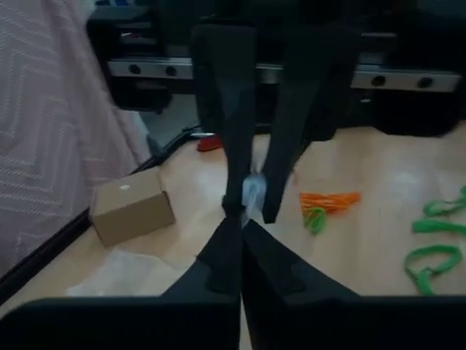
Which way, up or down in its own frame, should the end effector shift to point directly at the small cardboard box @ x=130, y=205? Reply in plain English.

Go down.

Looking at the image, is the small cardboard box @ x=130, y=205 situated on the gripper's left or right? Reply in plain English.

It's left for the small cardboard box.

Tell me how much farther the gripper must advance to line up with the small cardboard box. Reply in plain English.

The small cardboard box: 0.282 m.

